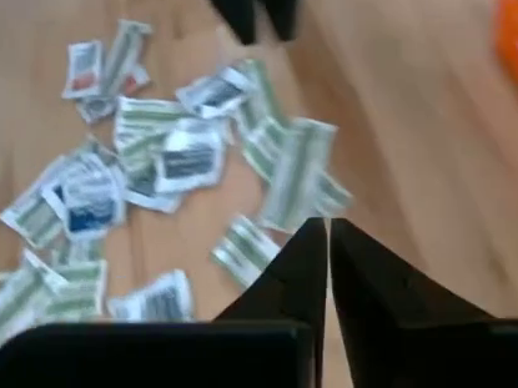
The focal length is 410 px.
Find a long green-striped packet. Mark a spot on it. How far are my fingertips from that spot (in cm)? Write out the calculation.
Where the fingertips would meet: pixel (332, 232), depth ≈ 10.9 cm
Long green-striped packet: pixel (245, 251), depth ≈ 26.5 cm
Forward = object depth - fingertip depth = 26.5 - 10.9 = 15.6 cm
Right of the fingertips ≈ -4.2 cm
Down from the fingertips ≈ 3.9 cm
Total distance = sqrt(forward^2 + right^2 + down^2) = sqrt(15.6^2 + (-4.2)^2 + 3.9^2) = 16.6 cm
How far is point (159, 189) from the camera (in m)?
0.285
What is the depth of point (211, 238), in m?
0.272
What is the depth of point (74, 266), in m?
0.274
